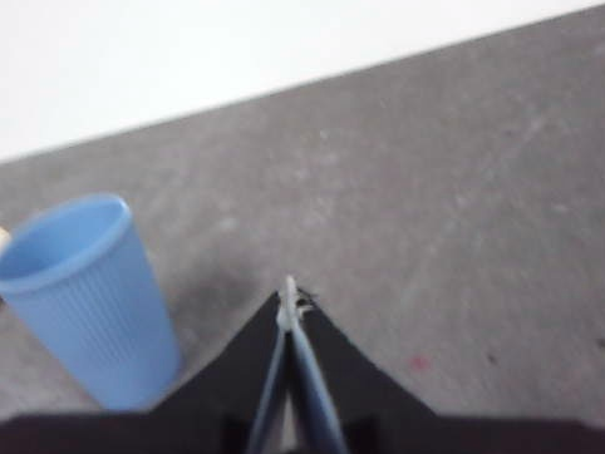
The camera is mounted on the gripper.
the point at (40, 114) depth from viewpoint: 0.81 m
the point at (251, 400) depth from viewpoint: 0.08 m
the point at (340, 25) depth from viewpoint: 0.70 m
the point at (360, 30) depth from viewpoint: 0.70 m
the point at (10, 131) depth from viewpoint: 0.83 m
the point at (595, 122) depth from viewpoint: 0.46 m
